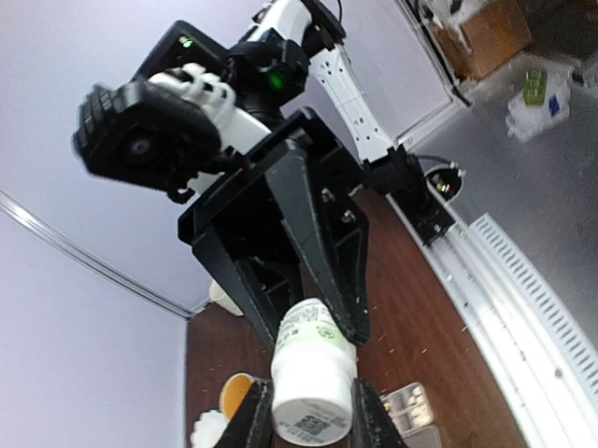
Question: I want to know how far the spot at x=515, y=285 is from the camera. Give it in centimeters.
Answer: 37.7

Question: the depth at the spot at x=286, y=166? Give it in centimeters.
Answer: 12.8

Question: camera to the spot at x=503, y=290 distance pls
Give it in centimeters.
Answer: 38.6

